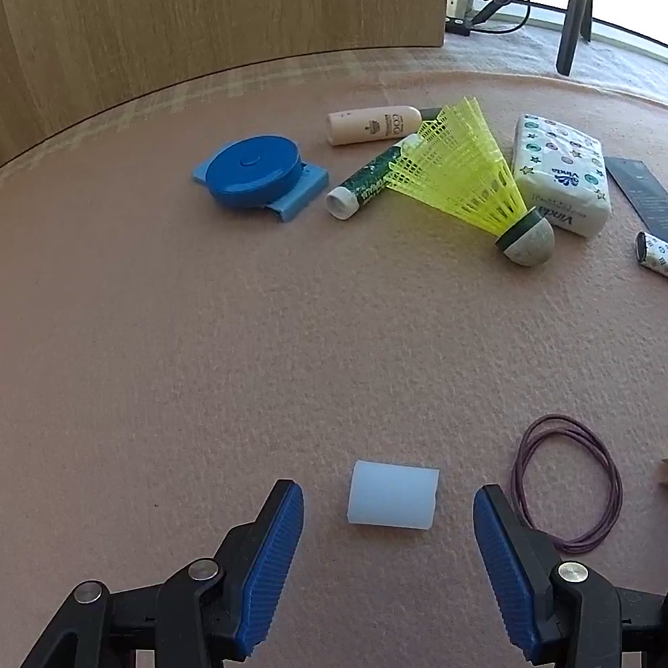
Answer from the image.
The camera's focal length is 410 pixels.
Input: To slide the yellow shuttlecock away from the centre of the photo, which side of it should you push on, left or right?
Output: left
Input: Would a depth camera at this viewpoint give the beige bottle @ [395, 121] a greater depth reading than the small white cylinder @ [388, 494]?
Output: yes
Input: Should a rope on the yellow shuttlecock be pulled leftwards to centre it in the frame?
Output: yes
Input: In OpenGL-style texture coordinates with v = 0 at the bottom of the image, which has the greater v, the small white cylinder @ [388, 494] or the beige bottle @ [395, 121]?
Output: the beige bottle
